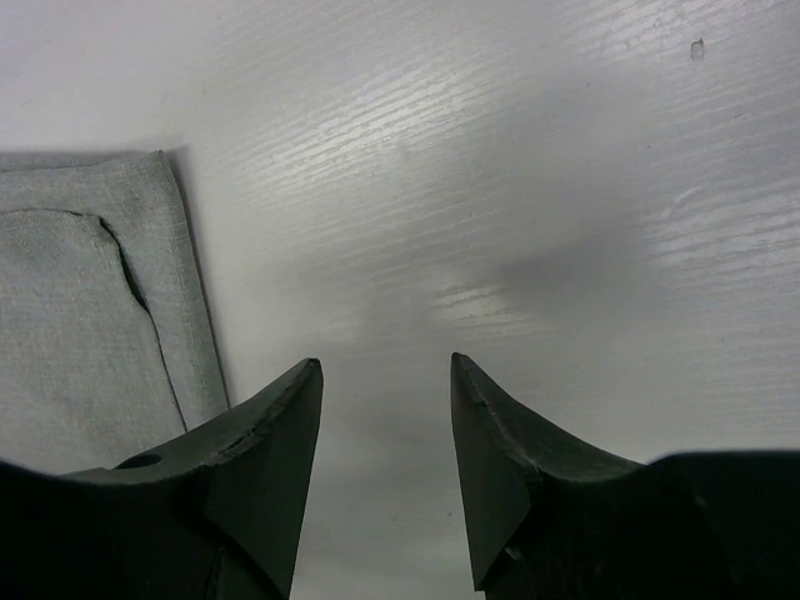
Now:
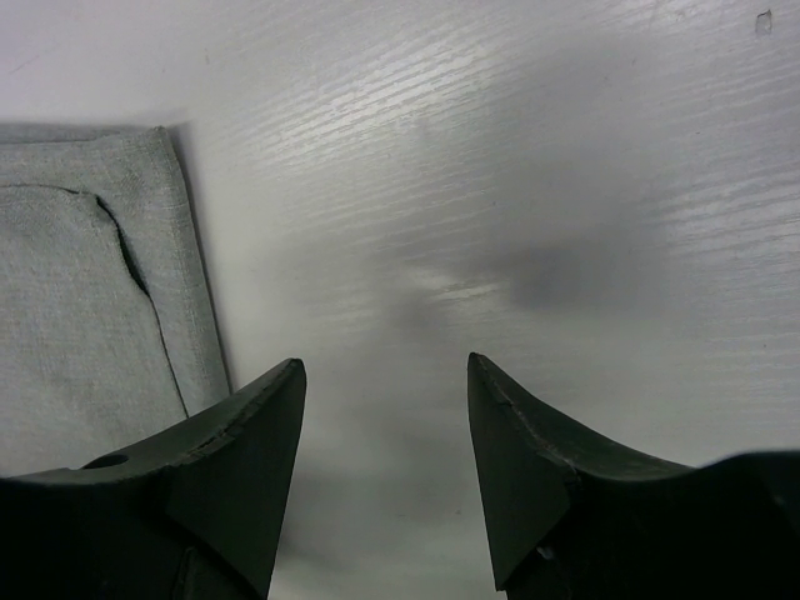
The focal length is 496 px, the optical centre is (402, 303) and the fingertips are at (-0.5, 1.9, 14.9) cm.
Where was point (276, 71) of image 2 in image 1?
[268, 100]
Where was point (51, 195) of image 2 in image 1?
[57, 218]
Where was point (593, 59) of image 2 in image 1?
[552, 83]
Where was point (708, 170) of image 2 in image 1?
[660, 180]
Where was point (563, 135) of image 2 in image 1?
[529, 152]
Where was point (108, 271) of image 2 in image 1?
[110, 289]
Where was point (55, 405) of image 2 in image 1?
[56, 425]
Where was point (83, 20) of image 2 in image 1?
[88, 57]
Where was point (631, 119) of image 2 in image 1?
[589, 136]
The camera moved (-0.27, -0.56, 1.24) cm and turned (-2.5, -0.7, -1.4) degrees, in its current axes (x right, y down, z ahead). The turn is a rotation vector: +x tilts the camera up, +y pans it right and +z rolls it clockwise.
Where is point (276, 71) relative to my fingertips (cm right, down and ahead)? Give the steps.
Match in image 1: (268, 100)
Lens distortion: small
With the camera's turn undone = (268, 100) rotated by (2.5, 0.7, 1.4) degrees = (277, 72)
Disparity in x = 277 − 276 = 1 px, too small to triangulate
Depth by eye ≈ 16.5 cm
Right of the camera = (x − centre x) × depth / focal length = (276 − 402) × 16.5 / 496 = -4.2 cm
Down from the camera = (y − centre y) × depth / focal length = (71 − 303) × 16.5 / 496 = -7.7 cm
From the fingertips = (right, down, depth) − fingertips = (-4.2, -7.7, 16.5) − (-0.5, 1.9, 14.9) = (-3.7, -9.6, 1.6) cm
Between the fingers? no
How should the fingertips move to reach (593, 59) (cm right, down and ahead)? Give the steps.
Match in image 1: (552, 83)
Lens distortion: small
With the camera's turn undone = (552, 83) rotated by (2.5, 0.7, 1.4) degrees = (568, 60)
Disparity in x = 568 − 593 = -25 px
Pixels from centre = 568 − 402 = 166 px
Depth = (focal length × move right − pixels from centre × move ahead) / disparity = (496 × (-0.27) − 166 × 1.24) / (-25) = (-133.92 − 205.84) / (-25) = -339.76 / (-25) = 13.6 cm
Right of the camera = (x − centre x) × depth / focal length = (593 − 402) × 13.6 / 496 = 5.2 cm
Down from the camera = (y − centre y) × depth / focal length = (59 − 303) × 13.6 / 496 = -6.7 cm
From the fingertips = (right, down, depth) − fingertips = (5.2, -6.7, 13.6) − (-0.5, 1.9, 14.9) = (5.7, -8.6, -1.3) cm
Between the fingers? no
